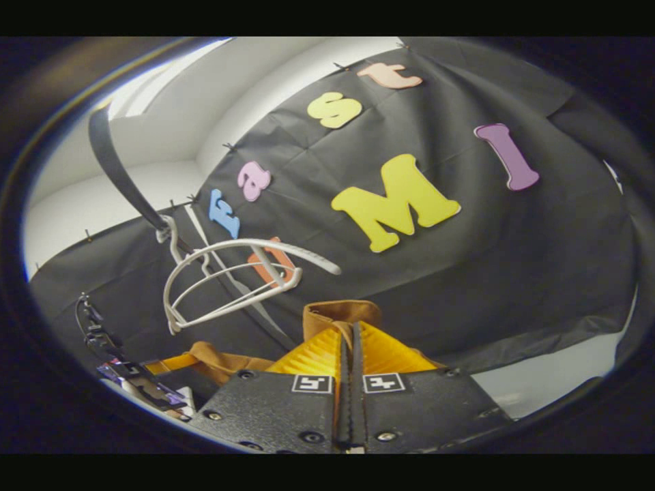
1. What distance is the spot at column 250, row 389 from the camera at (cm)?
5.5 cm.
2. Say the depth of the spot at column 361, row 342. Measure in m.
0.106 m.
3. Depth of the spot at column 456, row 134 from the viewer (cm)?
38.3 cm.
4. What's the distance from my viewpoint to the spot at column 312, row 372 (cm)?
7.9 cm.
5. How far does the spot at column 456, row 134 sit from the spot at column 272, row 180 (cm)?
67.5 cm.
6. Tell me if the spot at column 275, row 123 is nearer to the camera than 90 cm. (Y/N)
Y.
